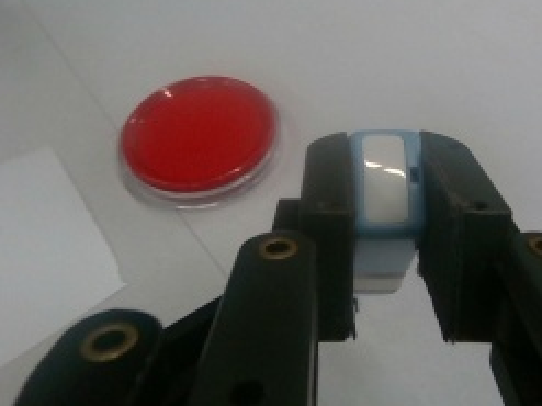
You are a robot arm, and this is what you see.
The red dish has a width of 7.5 centimeters.
